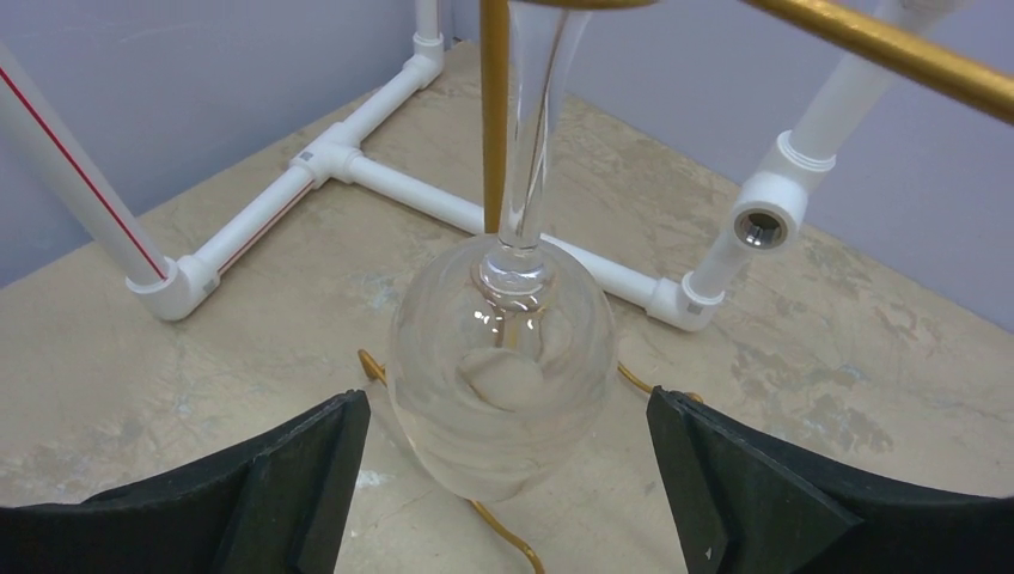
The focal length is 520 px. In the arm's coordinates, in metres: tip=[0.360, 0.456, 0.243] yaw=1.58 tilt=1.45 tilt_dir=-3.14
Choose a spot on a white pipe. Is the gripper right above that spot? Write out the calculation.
White pipe: at (32, 126)
Spot straight below the gripper: (510, 385)
Offset right in the image ≈ -0.234 m
Offset up in the image ≈ 0.149 m
Image right, in the arm's axes = (cos(yaw), sin(yaw)) = (cos(1.58), sin(1.58)) = (-0.009, 1.000)
Image up, in the arm's axes = (-sin(yaw), cos(yaw)) = (-1.000, -0.009)
Move = offset right · image right + offset up · image up = -0.234 · (-0.009, 1.000) + 0.149 · (-1.000, -0.009) = (-0.147, -0.235) m
Goal = tip + move = (0.360, 0.456) + (-0.147, -0.235) = (0.213, 0.221) m
Distance to move = √((-0.147)² + (-0.235)²) = 0.277 m
Lined up (within 0.02 m)? 0.277 ≥ 0.02, so no
